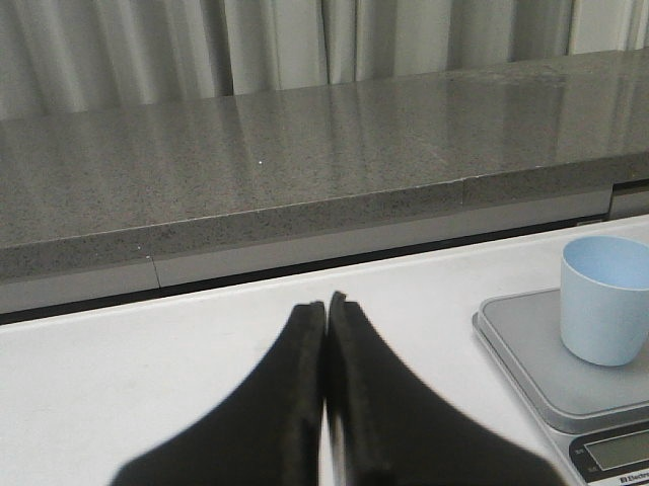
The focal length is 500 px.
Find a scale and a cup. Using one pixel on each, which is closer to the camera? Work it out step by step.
Scale: at (591, 407), depth ~ 35.8 cm
Cup: at (604, 268), depth ~ 40.4 cm
Depths: 35.8 < 40.4
Closer: scale
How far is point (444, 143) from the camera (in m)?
0.72
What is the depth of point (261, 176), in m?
0.65
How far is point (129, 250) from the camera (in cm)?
55.1
